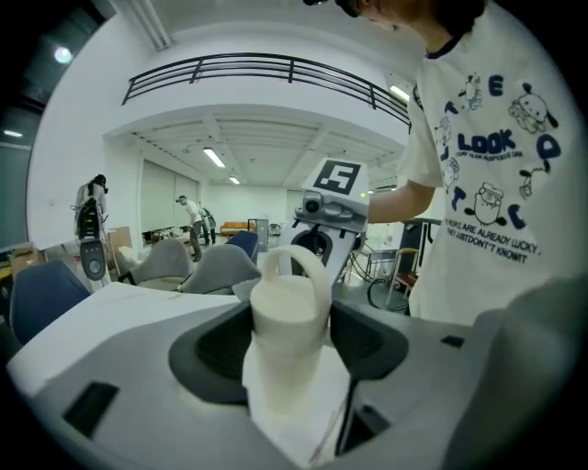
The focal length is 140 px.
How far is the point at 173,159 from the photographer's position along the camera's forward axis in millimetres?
3059

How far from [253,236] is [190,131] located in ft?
9.323

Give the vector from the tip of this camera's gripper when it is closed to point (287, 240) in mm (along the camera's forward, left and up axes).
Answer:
(74, 14, 45)

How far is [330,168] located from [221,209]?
5.841 metres

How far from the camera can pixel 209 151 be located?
2.448 meters

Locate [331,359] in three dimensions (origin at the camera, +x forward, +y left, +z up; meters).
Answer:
(0.177, -0.065, -0.207)

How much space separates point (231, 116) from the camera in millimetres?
1779

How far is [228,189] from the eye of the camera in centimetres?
509.2

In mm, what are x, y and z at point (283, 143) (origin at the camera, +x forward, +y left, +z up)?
(2860, 190, 2112)

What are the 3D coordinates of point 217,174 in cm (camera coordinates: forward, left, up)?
(466.3, 283.5, 228.3)

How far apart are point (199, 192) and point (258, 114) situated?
4360 mm

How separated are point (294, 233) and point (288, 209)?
18.525ft

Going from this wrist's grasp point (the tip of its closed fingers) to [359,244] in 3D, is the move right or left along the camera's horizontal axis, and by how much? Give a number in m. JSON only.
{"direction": "right", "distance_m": 0.092}

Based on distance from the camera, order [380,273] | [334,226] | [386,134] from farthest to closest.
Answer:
1. [380,273]
2. [386,134]
3. [334,226]

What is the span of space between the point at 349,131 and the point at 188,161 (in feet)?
15.195

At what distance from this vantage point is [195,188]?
478.7cm

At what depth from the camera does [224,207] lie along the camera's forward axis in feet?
17.048

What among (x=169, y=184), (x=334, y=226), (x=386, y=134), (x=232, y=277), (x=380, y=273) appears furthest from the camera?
(x=169, y=184)

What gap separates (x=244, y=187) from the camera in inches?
205.15

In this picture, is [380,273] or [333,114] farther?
[380,273]

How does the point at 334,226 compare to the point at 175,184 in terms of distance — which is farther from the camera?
the point at 175,184

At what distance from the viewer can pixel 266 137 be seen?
8.443ft

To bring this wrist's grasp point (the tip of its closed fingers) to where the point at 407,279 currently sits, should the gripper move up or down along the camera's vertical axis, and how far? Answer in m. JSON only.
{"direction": "down", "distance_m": 0.424}

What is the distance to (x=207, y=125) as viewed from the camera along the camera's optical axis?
171.2 centimetres

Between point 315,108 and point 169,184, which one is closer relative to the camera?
point 315,108

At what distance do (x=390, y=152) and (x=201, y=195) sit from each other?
6374mm

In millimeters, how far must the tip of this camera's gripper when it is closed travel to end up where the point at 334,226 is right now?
102
